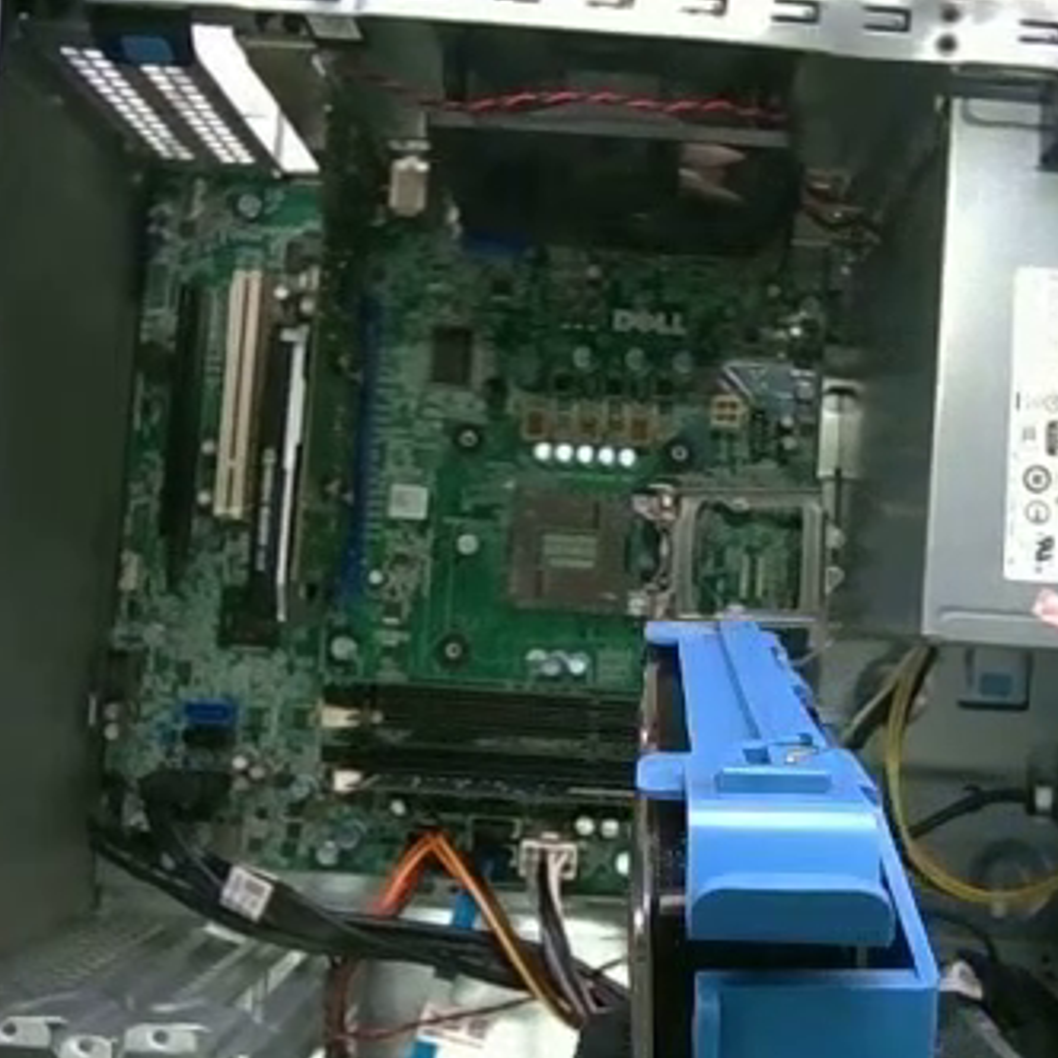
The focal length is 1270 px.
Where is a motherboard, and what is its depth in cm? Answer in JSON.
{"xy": [434, 457], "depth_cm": 44.9}
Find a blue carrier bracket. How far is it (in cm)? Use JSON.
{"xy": [782, 807], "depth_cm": 11.1}
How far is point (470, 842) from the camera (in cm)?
42.9
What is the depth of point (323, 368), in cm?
38.6
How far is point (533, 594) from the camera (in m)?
0.445
